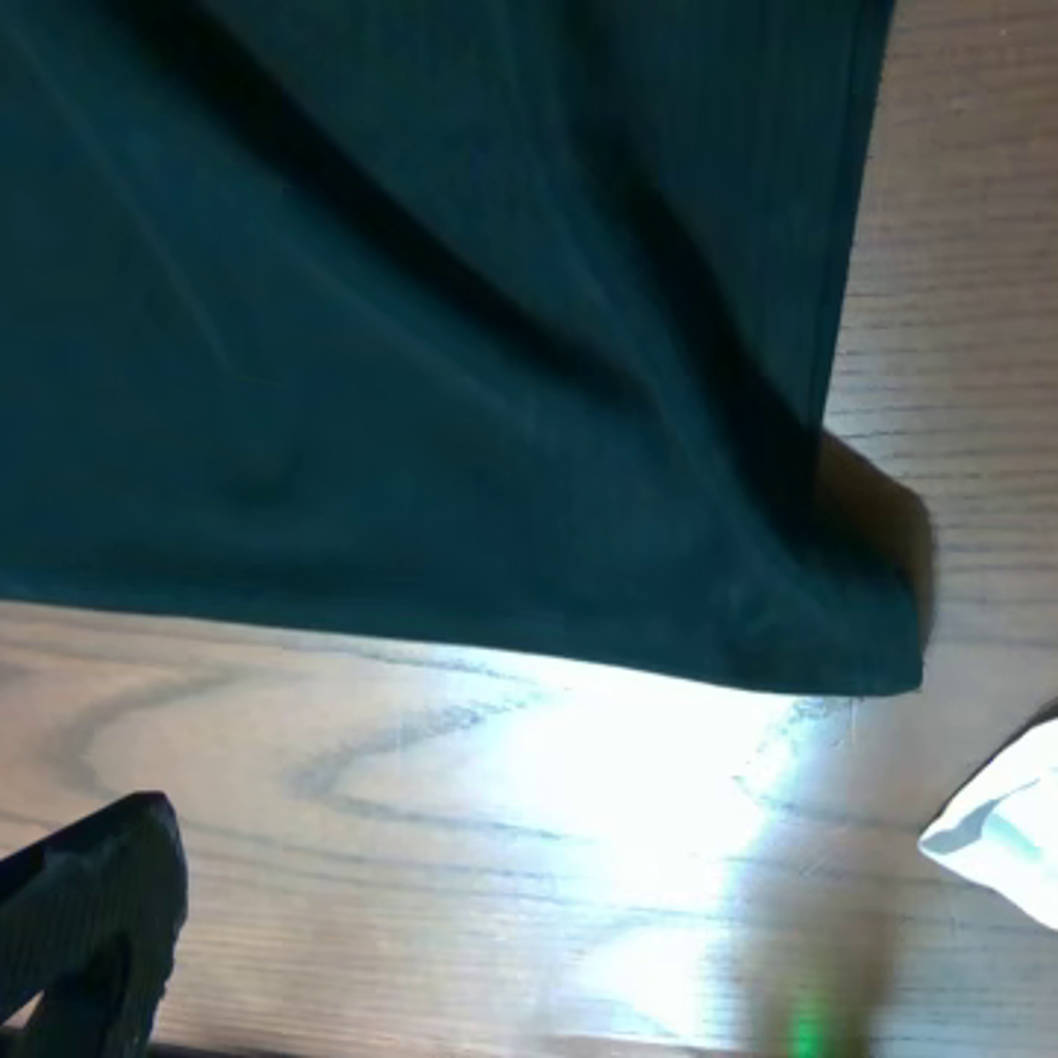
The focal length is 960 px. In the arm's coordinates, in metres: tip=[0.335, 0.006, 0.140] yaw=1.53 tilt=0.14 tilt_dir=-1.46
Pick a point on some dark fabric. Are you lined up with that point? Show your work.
Dark fabric: at (289, 310)
Spot straight below the gripper: (742, 397)
Error right in the image: about -0.116 m
Error up in the image: about 0.016 m
Image right, in the arm's axes = (cos(yaw), sin(yaw)) = (cos(1.53), sin(1.53)) = (0.041, 0.999)
Image up, in the arm's axes = (-sin(yaw), cos(yaw)) = (-0.999, 0.041)
Move = error right * image right + error up * image up = -0.116 * (0.041, 0.999) + 0.016 * (-0.999, 0.041) = (-0.021, -0.115) m
New position = tip + move = (0.335, 0.006) + (-0.021, -0.115) = (0.314, -0.109) m
Distance to move = sqrt((-0.021)^2 + (-0.115)^2) = 0.117 m
Lined up (within 0.02 m)? 0.117 >= 0.02, so no
